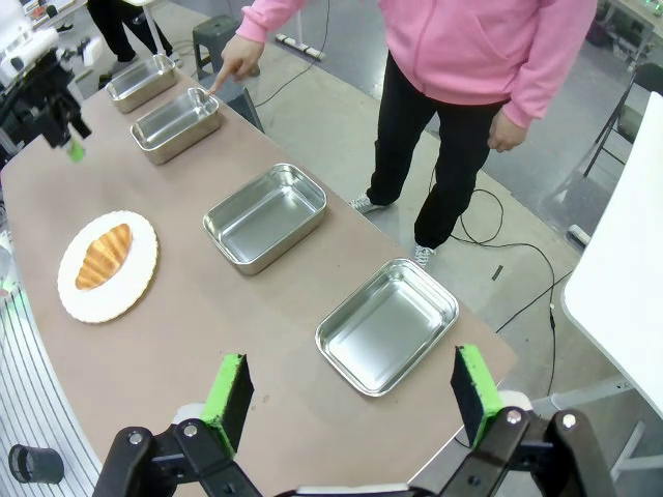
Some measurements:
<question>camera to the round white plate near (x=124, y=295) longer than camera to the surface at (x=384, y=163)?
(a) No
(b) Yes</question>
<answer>a</answer>
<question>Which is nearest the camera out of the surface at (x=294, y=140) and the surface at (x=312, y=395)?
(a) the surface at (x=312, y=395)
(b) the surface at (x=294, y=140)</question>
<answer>a</answer>
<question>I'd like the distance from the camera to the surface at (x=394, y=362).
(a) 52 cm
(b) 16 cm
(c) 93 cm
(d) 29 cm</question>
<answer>a</answer>
